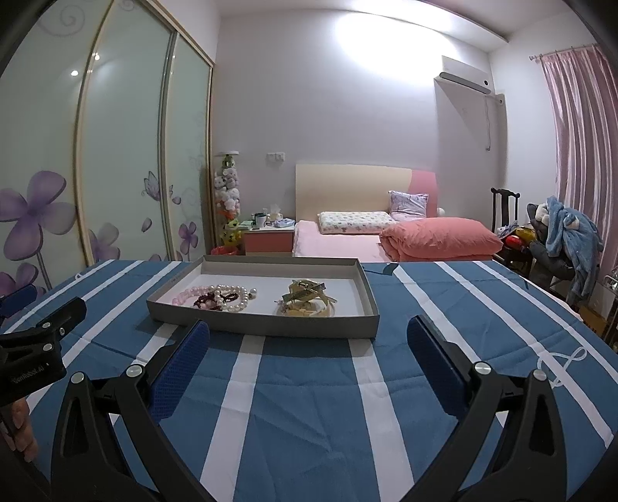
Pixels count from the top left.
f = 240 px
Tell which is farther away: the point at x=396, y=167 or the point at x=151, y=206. point at x=396, y=167
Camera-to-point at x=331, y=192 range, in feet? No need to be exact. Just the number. 7
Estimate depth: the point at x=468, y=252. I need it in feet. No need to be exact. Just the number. 4
